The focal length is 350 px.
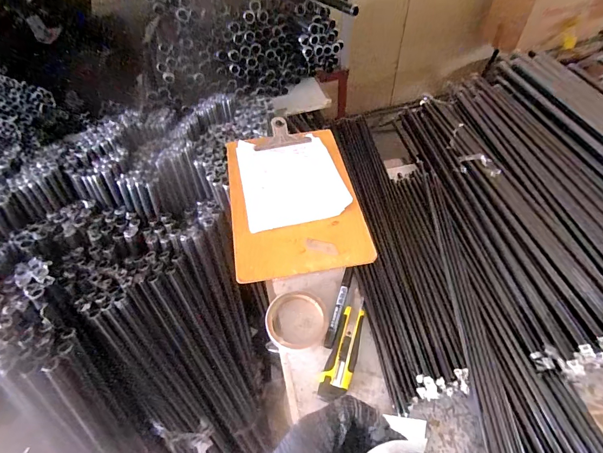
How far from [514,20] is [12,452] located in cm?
259.8

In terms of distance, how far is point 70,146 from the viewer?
2.547 ft

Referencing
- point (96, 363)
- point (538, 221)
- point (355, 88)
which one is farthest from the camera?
point (355, 88)

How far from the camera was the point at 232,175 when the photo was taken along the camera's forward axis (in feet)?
1.88

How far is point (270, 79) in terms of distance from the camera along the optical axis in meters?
0.88

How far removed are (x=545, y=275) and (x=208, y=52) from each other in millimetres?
797

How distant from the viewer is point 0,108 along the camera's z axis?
736 millimetres

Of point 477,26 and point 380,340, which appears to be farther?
point 477,26

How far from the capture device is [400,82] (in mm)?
2039

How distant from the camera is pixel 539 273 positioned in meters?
0.51

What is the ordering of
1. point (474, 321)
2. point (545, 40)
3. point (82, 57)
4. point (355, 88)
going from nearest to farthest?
point (474, 321), point (82, 57), point (545, 40), point (355, 88)

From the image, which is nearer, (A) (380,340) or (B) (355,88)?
(A) (380,340)

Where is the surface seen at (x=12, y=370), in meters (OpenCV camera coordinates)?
(-0.468, 0.232, 0.560)

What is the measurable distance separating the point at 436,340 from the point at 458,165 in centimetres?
34.6

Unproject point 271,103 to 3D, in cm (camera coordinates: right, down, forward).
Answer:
(-7.1, -29.0, 81.9)

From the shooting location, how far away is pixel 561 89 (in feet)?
2.65

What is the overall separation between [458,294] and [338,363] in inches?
8.16

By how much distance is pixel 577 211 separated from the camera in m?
0.59

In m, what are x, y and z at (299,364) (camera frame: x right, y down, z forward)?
(-0.003, 0.196, 0.493)

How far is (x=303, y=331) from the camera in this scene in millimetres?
528

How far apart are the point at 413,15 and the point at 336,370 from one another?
1.91 meters

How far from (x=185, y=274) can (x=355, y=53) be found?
1.69 m

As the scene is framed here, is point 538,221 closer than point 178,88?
Yes
